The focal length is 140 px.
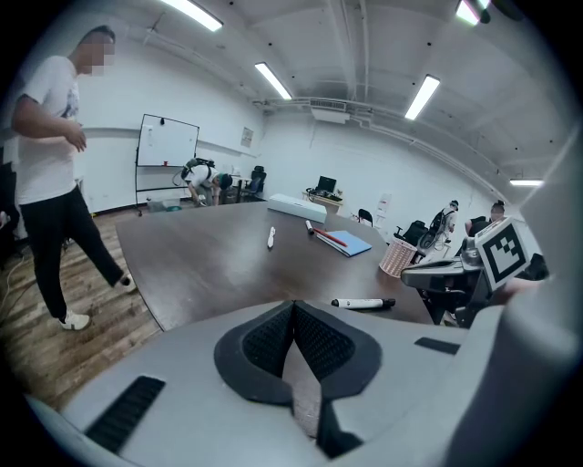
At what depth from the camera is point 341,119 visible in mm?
2895

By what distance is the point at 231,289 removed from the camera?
19.6 centimetres

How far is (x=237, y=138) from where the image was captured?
330.7 centimetres

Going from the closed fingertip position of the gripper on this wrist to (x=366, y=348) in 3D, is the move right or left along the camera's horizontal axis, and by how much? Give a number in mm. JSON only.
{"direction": "right", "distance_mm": 25}

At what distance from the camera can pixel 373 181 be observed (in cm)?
321.9

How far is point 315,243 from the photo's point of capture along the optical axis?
0.452 metres

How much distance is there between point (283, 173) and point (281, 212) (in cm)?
386.7

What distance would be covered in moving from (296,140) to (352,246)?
14.380ft

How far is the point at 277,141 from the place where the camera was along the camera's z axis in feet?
13.094

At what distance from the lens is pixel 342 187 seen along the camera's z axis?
11.741 ft

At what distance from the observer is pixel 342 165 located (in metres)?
3.451

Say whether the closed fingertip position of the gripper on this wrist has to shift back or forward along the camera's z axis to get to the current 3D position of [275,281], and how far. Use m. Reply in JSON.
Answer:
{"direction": "forward", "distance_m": 0.132}

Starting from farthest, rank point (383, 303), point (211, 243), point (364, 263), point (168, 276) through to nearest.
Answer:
point (364, 263), point (211, 243), point (383, 303), point (168, 276)

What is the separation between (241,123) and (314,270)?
459.0 centimetres

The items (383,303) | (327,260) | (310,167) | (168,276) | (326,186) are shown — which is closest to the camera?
(168,276)

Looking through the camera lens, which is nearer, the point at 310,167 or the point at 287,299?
the point at 287,299

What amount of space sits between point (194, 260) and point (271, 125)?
17.275ft

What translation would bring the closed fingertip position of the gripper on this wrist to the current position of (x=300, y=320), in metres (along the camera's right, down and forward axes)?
(-0.003, 0.012, -0.016)

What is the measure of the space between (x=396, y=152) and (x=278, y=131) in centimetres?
359.1

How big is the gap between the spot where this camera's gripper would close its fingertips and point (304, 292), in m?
0.134

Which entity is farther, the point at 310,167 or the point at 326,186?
the point at 310,167

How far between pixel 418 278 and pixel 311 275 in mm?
195

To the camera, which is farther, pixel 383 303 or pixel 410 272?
pixel 383 303

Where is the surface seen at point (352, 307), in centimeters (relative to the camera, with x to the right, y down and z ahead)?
(9.9, 12.6, 20.7)

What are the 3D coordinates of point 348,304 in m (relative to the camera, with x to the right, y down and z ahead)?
(0.092, 0.118, 0.206)

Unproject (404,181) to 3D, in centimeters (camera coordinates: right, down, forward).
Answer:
(290.1, -136.5, 288.1)

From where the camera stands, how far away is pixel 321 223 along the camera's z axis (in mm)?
705
